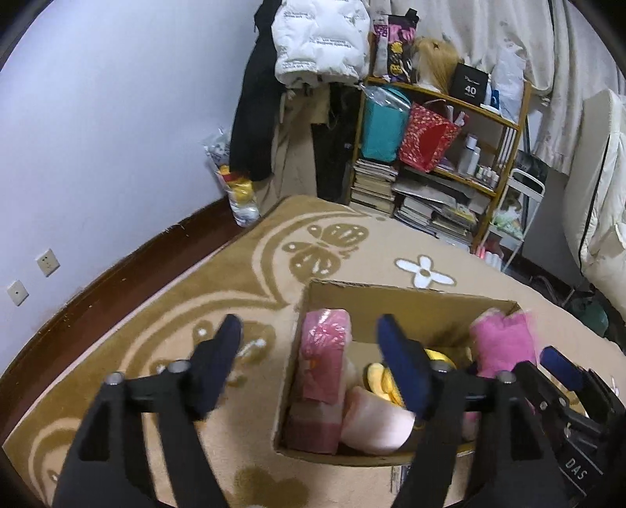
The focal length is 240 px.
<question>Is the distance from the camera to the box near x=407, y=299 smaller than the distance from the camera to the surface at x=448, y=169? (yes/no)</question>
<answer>yes</answer>
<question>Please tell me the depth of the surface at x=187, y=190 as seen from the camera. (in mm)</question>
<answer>about 1020 mm</answer>
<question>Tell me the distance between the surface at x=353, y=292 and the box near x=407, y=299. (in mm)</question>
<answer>about 53 mm</answer>
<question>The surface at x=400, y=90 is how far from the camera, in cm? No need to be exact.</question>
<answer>about 78 cm</answer>
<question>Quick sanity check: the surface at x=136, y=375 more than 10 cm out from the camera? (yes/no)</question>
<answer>yes</answer>
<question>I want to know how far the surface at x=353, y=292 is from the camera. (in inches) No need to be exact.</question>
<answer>about 8 in</answer>
